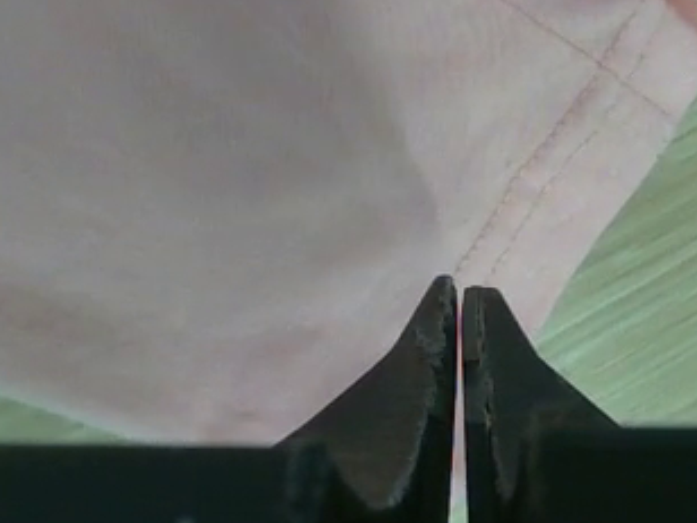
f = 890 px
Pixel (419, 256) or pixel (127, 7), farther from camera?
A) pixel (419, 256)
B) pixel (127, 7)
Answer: A
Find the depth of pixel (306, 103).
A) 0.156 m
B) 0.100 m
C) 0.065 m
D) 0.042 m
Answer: A
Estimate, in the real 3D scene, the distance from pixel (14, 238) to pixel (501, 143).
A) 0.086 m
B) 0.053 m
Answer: A
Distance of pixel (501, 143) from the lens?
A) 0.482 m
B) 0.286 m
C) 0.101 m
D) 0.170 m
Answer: D
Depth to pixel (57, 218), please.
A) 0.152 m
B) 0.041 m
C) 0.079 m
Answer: A
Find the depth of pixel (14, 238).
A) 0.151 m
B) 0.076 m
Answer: A
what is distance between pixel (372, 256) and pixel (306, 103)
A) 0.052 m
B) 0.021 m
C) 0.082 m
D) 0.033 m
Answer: D
